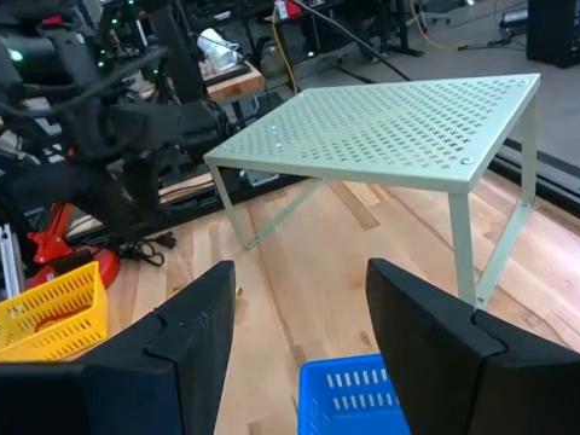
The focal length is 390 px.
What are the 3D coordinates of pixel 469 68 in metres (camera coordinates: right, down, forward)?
(1.534, -1.280, 3.415)

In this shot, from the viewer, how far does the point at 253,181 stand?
0.70 m

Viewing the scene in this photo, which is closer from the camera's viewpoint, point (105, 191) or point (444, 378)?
point (444, 378)

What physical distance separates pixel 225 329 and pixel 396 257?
0.41 m

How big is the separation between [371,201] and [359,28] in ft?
14.71

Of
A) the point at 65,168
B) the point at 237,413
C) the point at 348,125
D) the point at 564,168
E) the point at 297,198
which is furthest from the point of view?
the point at 564,168

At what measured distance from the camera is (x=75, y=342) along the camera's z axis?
1.525 ft

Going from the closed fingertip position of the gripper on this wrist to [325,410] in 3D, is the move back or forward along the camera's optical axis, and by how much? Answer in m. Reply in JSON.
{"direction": "forward", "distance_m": 0.208}

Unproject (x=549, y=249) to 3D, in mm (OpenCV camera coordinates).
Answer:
(273, 34, 424)

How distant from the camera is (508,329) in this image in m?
0.07

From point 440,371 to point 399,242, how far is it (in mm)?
440

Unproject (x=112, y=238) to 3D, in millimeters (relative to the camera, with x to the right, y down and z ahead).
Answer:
(-303, 36, 659)

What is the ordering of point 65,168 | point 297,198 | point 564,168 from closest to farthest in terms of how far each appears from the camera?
point 65,168 → point 297,198 → point 564,168

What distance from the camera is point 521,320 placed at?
0.36 meters

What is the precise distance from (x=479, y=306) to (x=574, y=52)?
3.40 m

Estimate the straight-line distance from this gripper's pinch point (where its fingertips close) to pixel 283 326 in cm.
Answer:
33.8

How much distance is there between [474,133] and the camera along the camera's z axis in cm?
35.7

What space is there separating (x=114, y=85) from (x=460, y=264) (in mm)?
344

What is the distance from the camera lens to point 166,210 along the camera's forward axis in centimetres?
69.0

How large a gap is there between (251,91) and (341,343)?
1.34m

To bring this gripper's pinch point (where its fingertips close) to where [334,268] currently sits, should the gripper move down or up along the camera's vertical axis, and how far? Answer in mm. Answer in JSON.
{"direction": "down", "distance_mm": 45}

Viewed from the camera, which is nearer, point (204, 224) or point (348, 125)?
point (348, 125)

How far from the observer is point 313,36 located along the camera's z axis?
177.09 inches

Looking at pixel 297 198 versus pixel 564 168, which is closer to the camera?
pixel 297 198

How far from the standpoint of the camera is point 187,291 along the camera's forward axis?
0.270 ft

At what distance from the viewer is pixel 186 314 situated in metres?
0.07

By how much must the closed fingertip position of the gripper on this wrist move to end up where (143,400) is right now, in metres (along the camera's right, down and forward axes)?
(-0.023, 0.004, -0.064)
